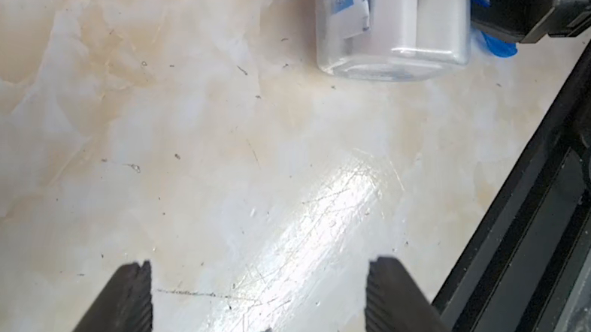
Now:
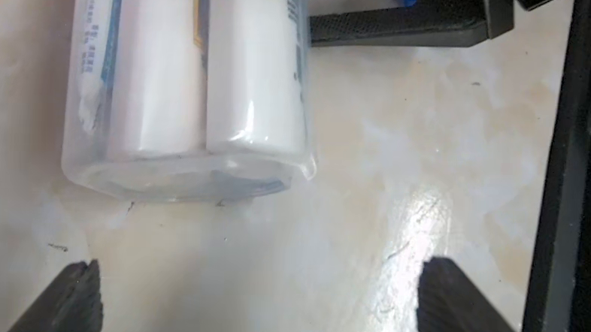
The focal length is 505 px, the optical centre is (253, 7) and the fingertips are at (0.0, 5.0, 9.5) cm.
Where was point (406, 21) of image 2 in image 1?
[480, 15]
